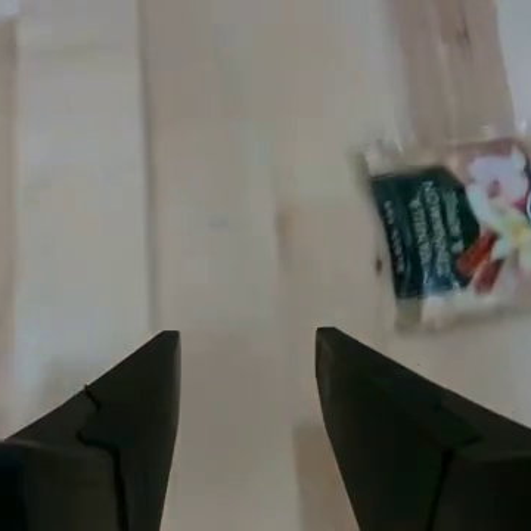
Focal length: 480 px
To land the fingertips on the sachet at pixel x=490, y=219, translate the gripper 83 millimeters right, 18 millimeters up and 57 millimeters forward.
